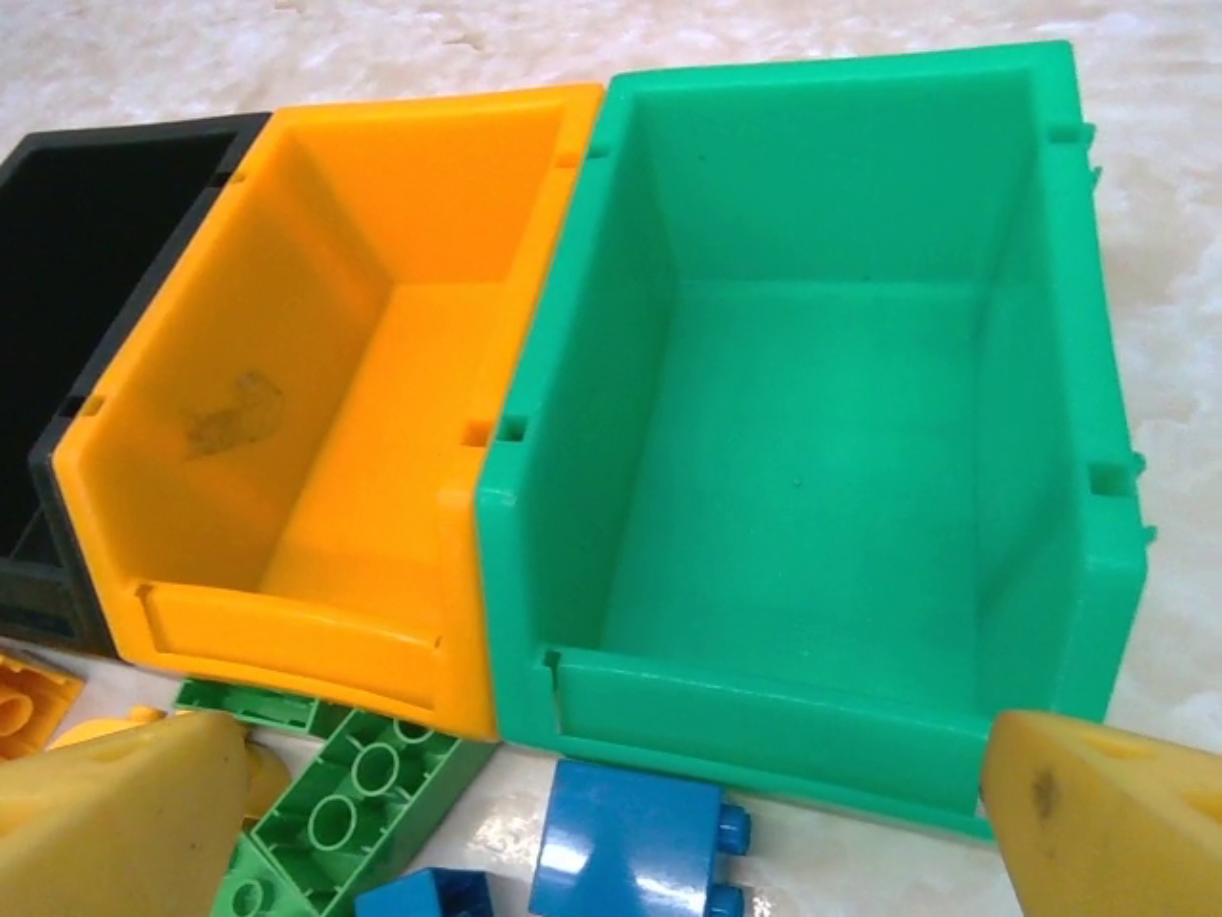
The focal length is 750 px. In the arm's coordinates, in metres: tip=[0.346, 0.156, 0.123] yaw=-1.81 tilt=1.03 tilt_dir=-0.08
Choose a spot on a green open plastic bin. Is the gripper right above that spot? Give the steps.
Green open plastic bin: pixel (820, 440)
Going straight down, the gripper lands at: (709, 827)
Error right in the image ≈ 0.038 m
Error up in the image ≈ 0.109 m
Image right, in the arm's axes = (cos(yaw), sin(yaw)) = (cos(-1.81), sin(-1.81)) = (-0.237, -0.972)
Image up, in the arm's axes = (-sin(yaw), cos(yaw)) = (0.972, -0.237)
Move = error right × image right + error up × image up = 0.038 × (-0.237, -0.972) + 0.109 × (0.972, -0.237) = (0.097, -0.063) m
Goal = tip + move = (0.346, 0.156) + (0.097, -0.063) = (0.443, 0.093) m
Length of the move = √(0.097² + (-0.063)²) = 0.116 m
Lined up (within 0.02 m)? 0.116 ≥ 0.02, so no
